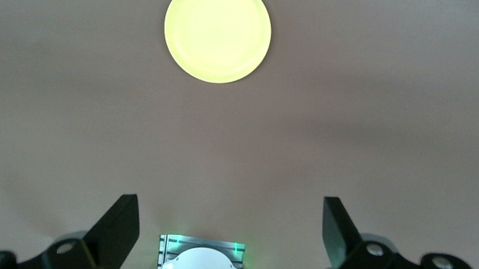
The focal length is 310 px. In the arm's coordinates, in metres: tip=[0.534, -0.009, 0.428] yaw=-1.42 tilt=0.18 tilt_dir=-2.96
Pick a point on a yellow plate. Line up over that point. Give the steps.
Yellow plate: pixel (218, 29)
Going straight down, the gripper lands at: (245, 54)
Error right in the picture ≈ -0.047 m
Error up in the picture ≈ 0.046 m
Picture right, in the arm's axes = (cos(yaw), sin(yaw)) = (cos(-1.42), sin(-1.42)) = (0.150, -0.989)
Picture up, in the arm's axes = (-sin(yaw), cos(yaw)) = (0.989, 0.150)
Move = error right × picture right + error up × picture up = -0.047 × (0.150, -0.989) + 0.046 × (0.989, 0.150) = (0.038, 0.053) m
Goal = tip + move = (0.534, -0.009) + (0.038, 0.053) = (0.572, 0.044) m
Length of the move = √(0.038² + 0.053²) = 0.065 m
Lined up already (within 0.02 m)? 0.065 ≥ 0.02, so no
